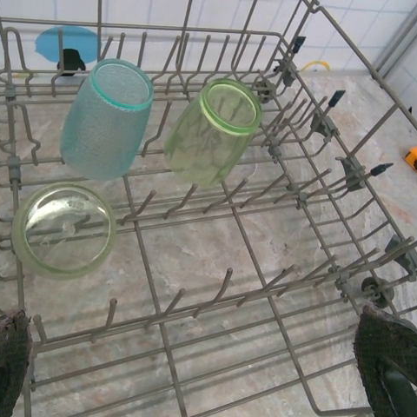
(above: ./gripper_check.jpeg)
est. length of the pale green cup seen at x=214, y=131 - 11.4cm
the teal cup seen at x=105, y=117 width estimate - 6.8cm
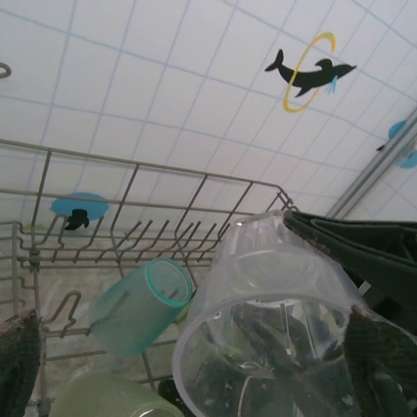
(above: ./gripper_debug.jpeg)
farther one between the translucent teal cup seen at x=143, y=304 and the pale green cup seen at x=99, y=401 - The translucent teal cup
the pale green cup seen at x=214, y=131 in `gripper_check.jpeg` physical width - 7.1cm
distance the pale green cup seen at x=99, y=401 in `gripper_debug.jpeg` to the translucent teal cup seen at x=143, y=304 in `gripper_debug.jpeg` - 9.1cm
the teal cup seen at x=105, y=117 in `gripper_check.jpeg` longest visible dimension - 11.5cm
